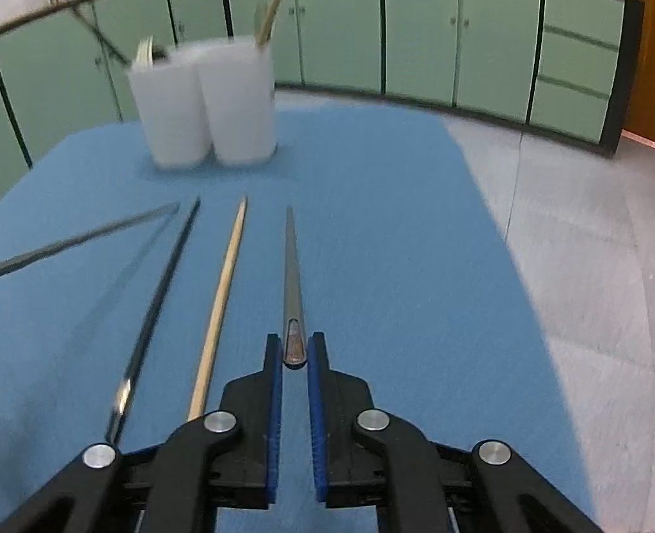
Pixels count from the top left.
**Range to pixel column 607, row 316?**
Approximately 85.0 cm.

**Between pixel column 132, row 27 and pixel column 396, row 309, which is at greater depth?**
Pixel column 132, row 27.

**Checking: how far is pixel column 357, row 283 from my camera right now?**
Approximately 27.0 cm.

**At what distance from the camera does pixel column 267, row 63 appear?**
Approximately 33.6 cm.

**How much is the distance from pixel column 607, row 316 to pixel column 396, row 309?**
Approximately 93.2 cm.

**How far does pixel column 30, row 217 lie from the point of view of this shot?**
Approximately 35.2 cm.

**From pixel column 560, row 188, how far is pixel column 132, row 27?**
Approximately 193.5 cm.

